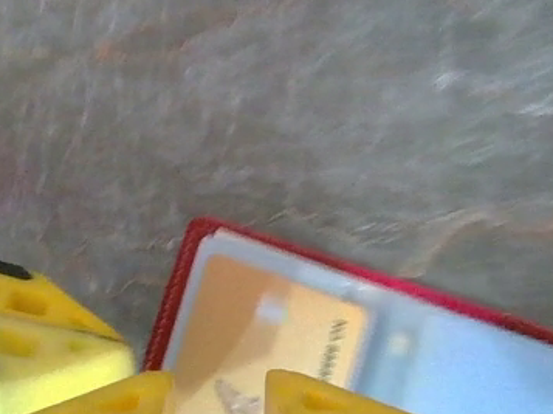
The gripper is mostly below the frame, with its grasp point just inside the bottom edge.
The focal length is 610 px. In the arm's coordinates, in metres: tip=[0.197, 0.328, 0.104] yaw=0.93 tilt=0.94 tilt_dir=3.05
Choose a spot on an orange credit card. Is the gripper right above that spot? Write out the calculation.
Orange credit card: at (253, 334)
Where the gripper would land: (404, 385)
Gap right in the picture: about -0.042 m
Gap up in the picture: about 0.013 m
Picture right, in the arm's axes = (cos(yaw), sin(yaw)) = (cos(0.93), sin(0.93)) = (0.598, 0.802)
Picture up, in the arm's axes = (-sin(yaw), cos(yaw)) = (-0.802, 0.598)
Move = gap right * picture right + gap up * picture up = -0.042 * (0.598, 0.802) + 0.013 * (-0.802, 0.598) = (-0.036, -0.026) m
New position = tip + move = (0.197, 0.328) + (-0.036, -0.026) = (0.161, 0.302) m
Length of the move = sqrt((-0.036)^2 + (-0.026)^2) = 0.044 m
Lined up (within 0.02 m)? 0.044 >= 0.02, so no
